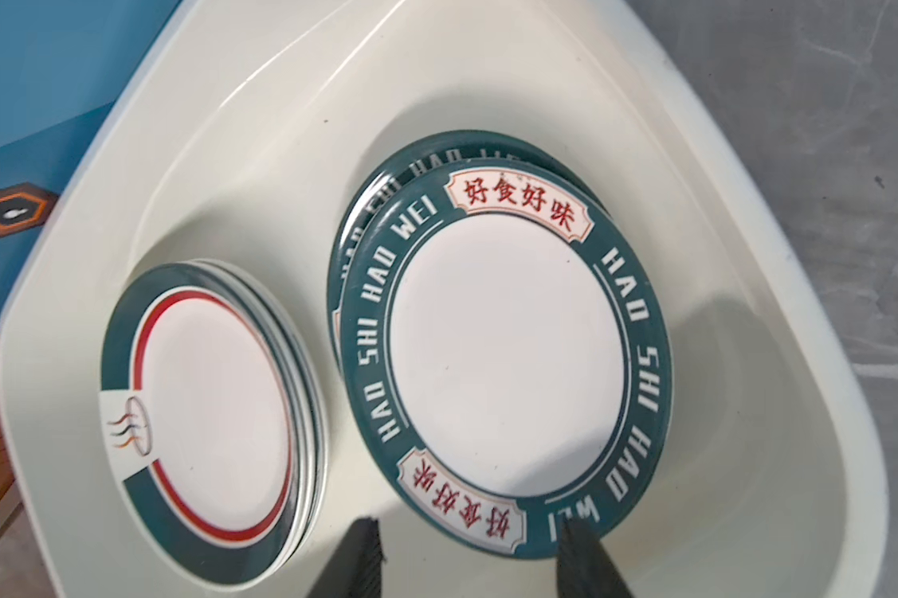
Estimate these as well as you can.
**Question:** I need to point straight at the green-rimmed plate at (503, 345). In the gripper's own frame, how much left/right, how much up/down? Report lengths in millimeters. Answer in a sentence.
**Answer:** The alignment correction needed for the green-rimmed plate at (503, 345) in gripper coordinates is 21 millimeters to the right and 79 millimeters down.

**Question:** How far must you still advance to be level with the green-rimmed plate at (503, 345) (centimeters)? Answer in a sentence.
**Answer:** In the gripper's forward direction, the gap from the tips to the green-rimmed plate at (503, 345) measures 15.8 centimeters.

